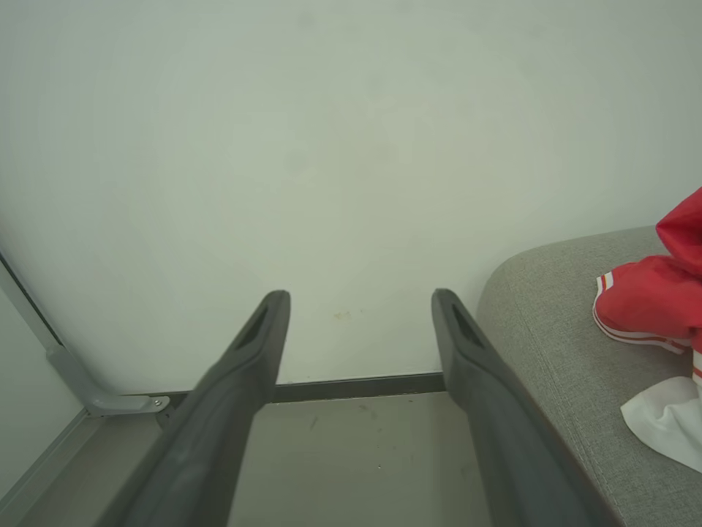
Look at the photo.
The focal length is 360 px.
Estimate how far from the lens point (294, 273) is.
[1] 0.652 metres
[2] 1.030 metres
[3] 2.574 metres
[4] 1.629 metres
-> 1
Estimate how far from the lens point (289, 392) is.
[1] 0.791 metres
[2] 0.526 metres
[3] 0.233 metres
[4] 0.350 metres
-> 1
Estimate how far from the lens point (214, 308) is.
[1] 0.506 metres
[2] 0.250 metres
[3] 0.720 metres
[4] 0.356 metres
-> 3
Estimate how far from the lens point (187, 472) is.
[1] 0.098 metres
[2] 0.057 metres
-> 2
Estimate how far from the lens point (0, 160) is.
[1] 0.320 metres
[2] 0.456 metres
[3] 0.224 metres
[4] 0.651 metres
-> 4
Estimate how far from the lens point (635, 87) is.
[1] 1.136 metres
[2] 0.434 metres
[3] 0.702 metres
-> 2
